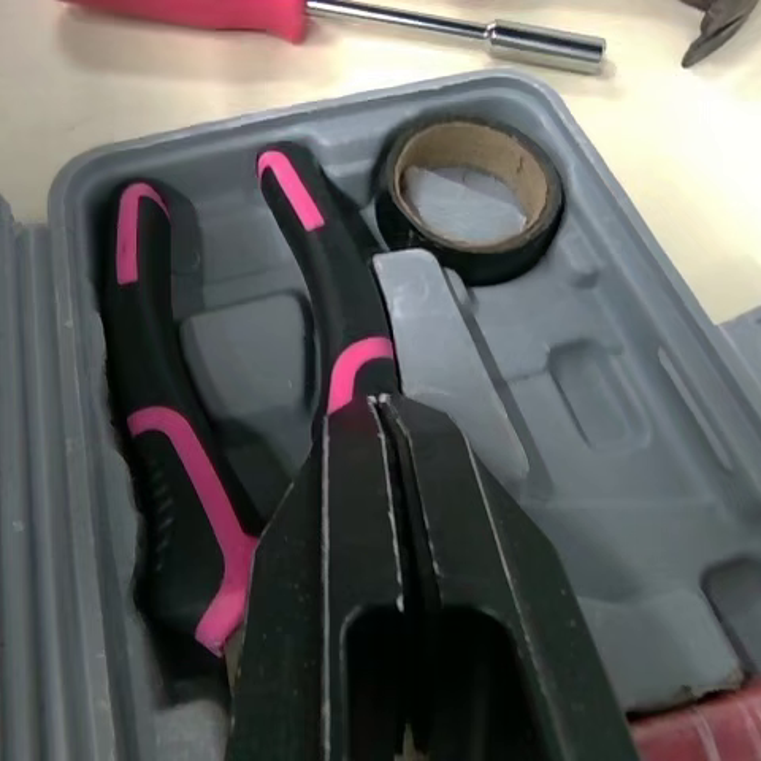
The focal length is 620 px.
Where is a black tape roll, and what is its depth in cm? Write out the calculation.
Pixel: (487, 146)
Endpoints: (387, 159), (553, 234)
Size in pixels = sqrt((553 - 387)^2 + (234 - 159)^2) = 182 px
Real size ≈ 4.0 cm
Depth = focal length * real size / size in pixels = 620 * 4.0 / 182 = 13.6 cm
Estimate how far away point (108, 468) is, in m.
0.11
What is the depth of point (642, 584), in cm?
10.5
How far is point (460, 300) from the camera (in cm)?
12.8
